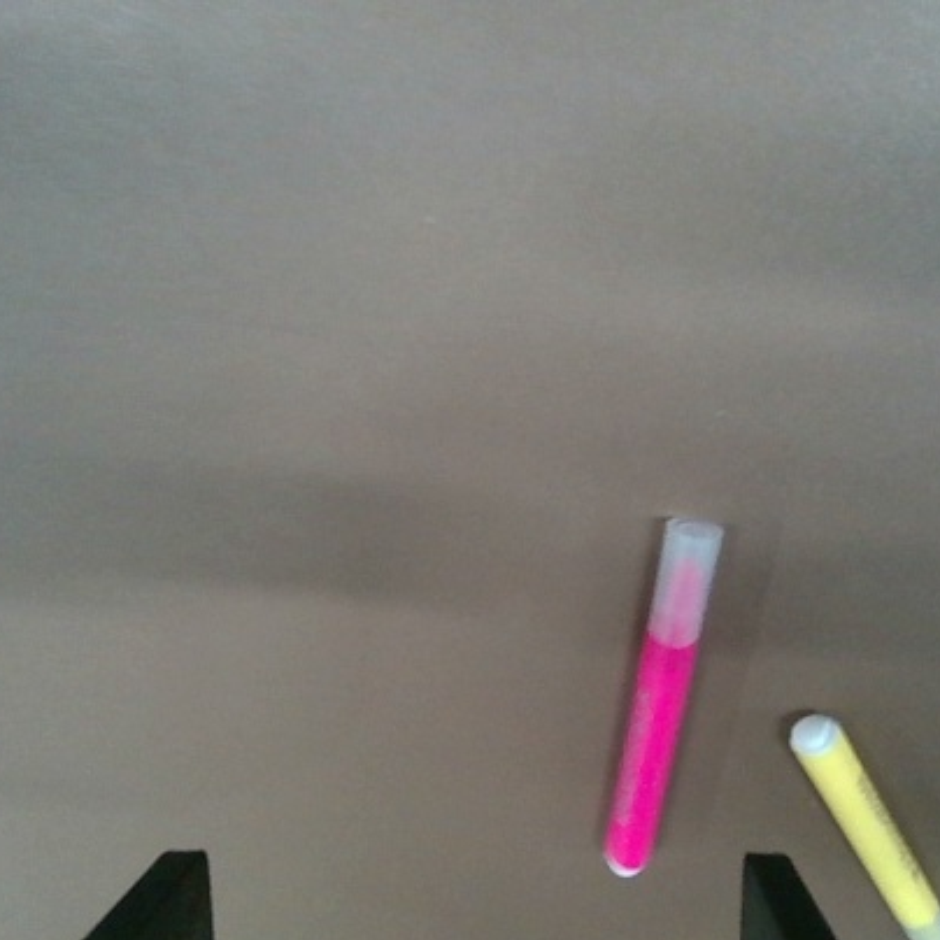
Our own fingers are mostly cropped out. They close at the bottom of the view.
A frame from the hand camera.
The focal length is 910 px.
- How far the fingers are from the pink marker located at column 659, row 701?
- ~122 millimeters
